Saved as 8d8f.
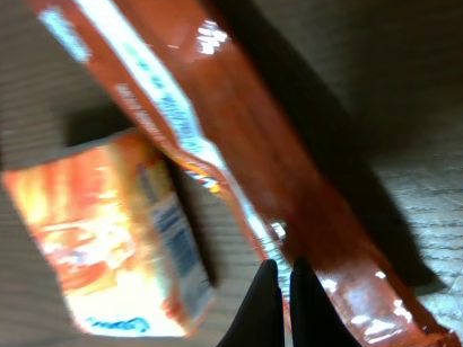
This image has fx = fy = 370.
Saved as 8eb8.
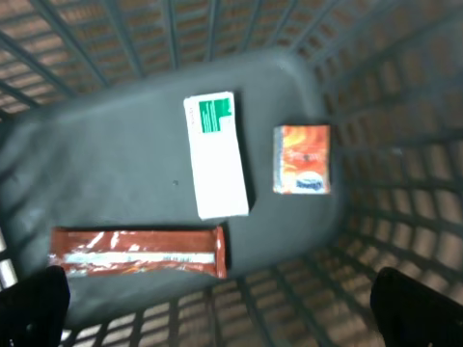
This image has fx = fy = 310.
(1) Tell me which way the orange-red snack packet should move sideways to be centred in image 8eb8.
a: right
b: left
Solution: b
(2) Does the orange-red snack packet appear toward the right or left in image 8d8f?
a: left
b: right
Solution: a
